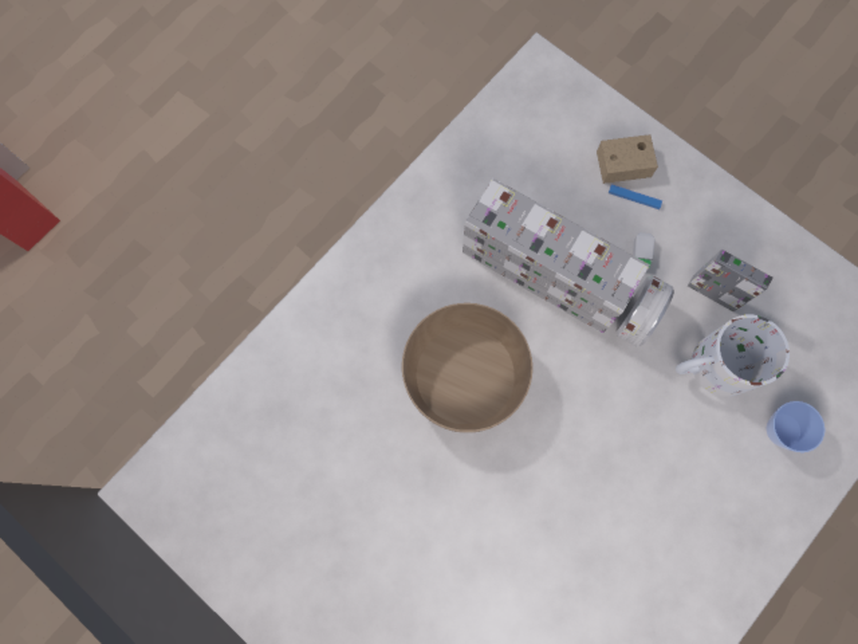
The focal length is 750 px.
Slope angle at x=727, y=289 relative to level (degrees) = 90°
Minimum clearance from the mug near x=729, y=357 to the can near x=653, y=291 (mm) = 46mm
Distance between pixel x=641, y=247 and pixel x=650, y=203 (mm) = 69mm
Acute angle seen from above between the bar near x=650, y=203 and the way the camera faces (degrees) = 67°
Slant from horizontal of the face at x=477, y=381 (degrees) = 0°
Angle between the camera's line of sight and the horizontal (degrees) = 76°
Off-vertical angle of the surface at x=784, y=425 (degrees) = 90°
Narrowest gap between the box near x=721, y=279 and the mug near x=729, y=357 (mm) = 30mm
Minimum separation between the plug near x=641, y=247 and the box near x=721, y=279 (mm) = 54mm
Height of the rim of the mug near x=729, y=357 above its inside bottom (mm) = 89mm
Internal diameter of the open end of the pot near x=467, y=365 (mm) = 150mm
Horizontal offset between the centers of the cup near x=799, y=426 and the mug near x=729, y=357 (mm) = 105mm
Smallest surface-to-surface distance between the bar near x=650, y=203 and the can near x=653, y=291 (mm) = 116mm
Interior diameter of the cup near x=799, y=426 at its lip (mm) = 57mm
